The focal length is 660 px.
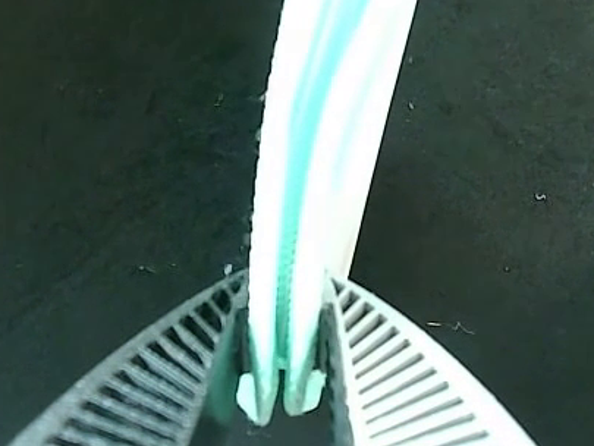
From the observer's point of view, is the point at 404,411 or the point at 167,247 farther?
the point at 167,247

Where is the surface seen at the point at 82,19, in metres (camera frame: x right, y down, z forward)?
(-0.115, -0.109, 0.359)

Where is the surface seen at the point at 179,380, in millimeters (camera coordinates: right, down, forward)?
(-18, 25, 107)

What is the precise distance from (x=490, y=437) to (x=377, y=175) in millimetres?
233

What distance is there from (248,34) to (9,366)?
0.199 m

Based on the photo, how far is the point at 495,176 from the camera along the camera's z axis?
0.308 m

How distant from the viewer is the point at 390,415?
0.315 feet

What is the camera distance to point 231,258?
32.0 cm

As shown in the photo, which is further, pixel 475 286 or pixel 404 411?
pixel 475 286

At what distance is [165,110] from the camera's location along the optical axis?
0.342 metres

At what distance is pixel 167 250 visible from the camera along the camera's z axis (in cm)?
32.6

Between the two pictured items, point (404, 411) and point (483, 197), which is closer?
point (404, 411)

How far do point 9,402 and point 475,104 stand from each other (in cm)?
26.1

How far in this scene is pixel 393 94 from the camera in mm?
325

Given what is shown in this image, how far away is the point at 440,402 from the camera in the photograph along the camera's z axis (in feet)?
0.321

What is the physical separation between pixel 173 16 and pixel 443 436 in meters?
0.308

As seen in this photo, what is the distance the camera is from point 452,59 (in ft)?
1.065

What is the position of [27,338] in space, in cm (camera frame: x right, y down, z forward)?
(-12.8, 5.4, 32.5)

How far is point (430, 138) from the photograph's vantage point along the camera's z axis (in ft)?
1.041

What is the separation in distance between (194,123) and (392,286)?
0.129 metres

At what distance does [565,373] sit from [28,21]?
1.058ft
